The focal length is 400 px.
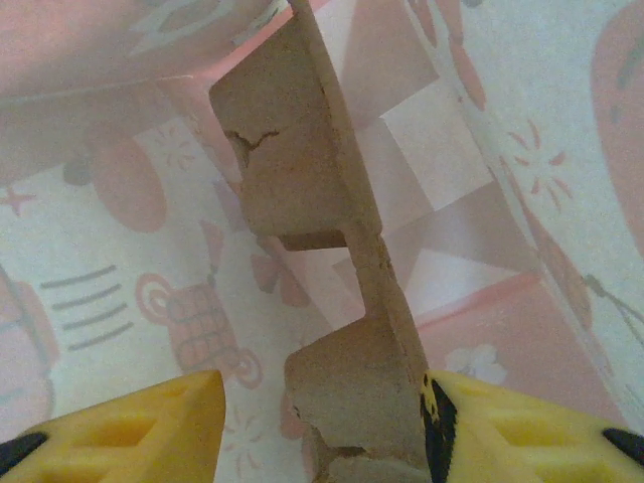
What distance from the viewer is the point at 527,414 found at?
69 millimetres

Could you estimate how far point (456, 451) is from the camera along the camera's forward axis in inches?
2.79

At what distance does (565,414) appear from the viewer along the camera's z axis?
68 mm

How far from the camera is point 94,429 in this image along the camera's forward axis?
2.66 inches

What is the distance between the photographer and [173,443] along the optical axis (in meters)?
0.064

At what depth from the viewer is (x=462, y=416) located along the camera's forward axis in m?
0.069

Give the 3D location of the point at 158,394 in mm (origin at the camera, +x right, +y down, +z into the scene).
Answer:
(-31, 30, 77)

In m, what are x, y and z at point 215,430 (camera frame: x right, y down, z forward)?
(-0.022, 0.041, 0.086)

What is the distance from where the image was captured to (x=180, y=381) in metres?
0.083

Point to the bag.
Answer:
(121,252)

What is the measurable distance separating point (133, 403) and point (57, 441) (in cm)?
1.3

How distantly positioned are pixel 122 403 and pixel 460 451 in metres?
0.062

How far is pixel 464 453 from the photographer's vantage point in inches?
2.64
